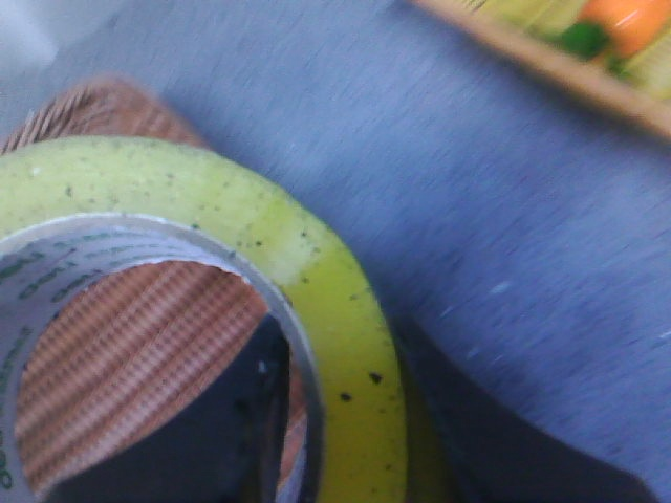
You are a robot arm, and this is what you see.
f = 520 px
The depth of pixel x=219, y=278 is 11.3in.
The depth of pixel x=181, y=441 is 2.5in.
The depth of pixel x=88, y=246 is 4.0in.
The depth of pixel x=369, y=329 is 3.5in.
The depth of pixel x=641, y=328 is 9.8in.
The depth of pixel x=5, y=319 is 4.4in.
